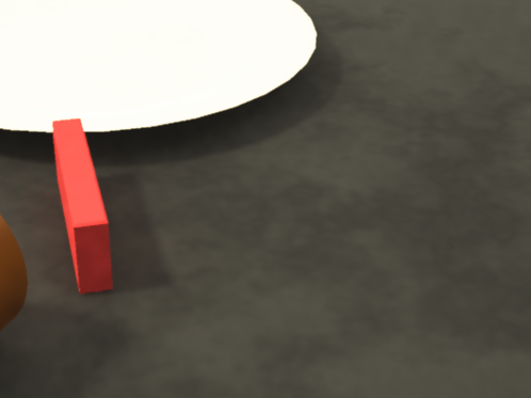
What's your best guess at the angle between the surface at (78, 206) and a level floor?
roughly 1°

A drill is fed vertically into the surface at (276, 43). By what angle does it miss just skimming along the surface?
roughly 73°

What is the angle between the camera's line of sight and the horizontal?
roughly 32°

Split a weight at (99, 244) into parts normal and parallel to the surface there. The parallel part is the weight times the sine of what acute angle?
roughly 90°

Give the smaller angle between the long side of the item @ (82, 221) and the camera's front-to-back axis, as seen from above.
roughly 17°

